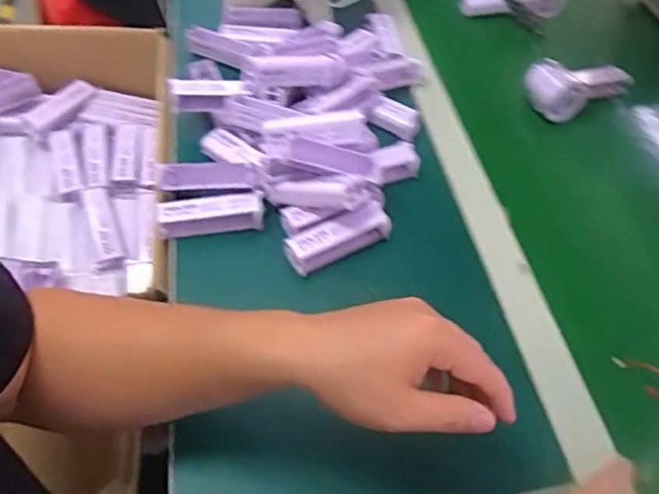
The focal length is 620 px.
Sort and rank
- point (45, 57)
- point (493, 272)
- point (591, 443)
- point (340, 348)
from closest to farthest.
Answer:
point (340, 348) < point (591, 443) < point (493, 272) < point (45, 57)

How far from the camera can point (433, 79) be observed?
0.783 meters

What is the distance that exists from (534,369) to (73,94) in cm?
67.9

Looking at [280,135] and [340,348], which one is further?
[280,135]

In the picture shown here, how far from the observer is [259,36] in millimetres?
782

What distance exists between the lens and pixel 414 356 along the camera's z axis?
39.0 centimetres

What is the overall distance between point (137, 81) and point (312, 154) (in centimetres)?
38.2

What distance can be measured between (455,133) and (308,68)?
0.199m

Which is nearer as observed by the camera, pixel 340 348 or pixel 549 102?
pixel 340 348

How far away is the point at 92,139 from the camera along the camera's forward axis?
80.6 centimetres

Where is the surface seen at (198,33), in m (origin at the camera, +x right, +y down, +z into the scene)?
(-0.170, -0.279, 0.784)

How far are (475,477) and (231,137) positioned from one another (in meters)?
0.409

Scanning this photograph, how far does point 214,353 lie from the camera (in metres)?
0.421

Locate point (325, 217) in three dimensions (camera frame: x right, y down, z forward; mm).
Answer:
(-4, -31, 608)

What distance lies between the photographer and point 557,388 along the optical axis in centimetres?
54.4

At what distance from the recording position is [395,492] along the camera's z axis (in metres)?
0.488

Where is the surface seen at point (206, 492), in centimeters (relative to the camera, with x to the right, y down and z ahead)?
(-9.1, 18.0, 49.0)

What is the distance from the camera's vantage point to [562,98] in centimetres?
73.5

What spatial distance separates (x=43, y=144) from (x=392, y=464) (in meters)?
0.604

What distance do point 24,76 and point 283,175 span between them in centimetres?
44.5

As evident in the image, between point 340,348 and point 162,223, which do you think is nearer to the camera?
point 340,348

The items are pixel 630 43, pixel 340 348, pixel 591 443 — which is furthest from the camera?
pixel 630 43

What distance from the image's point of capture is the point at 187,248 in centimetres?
62.8
